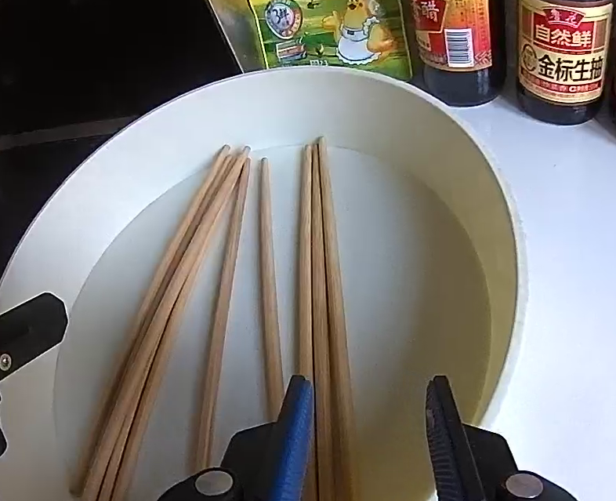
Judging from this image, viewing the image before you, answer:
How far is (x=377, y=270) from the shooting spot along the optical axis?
0.25 meters

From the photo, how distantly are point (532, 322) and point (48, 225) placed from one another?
0.30m

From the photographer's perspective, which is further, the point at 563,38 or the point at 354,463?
the point at 563,38

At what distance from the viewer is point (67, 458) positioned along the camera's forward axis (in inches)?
9.28

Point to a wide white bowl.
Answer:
[491,186]

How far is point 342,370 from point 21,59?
1.560ft

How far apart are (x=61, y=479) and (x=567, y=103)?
1.277ft

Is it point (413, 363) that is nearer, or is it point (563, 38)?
point (413, 363)

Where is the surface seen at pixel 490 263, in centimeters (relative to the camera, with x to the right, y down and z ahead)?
(8.5, 0.6, 21.5)

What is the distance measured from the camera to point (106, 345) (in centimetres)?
27.5

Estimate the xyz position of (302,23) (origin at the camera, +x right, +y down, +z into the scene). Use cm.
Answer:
(-0.9, -18.2, 35.9)

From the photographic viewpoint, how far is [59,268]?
296 millimetres

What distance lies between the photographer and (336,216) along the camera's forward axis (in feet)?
0.90

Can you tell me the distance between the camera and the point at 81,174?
11.64 inches

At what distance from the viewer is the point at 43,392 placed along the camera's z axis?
26.1 centimetres

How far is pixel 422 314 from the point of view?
0.22 meters

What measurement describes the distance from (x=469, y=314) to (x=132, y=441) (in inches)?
7.22
